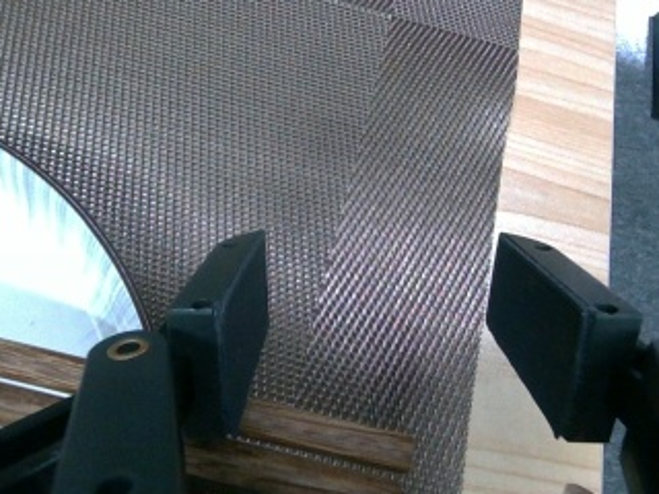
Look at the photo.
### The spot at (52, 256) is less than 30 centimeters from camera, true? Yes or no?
Yes.

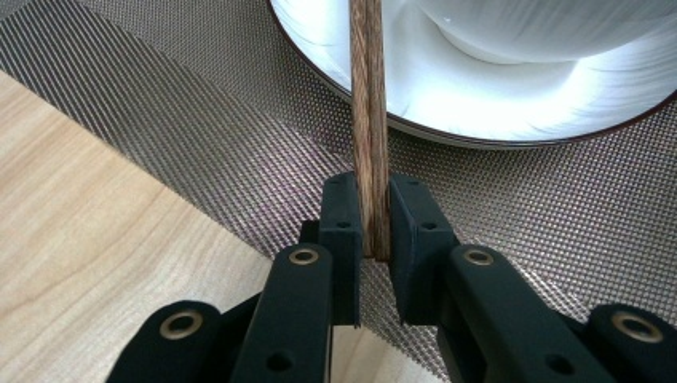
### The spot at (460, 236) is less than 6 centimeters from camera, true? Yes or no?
No.

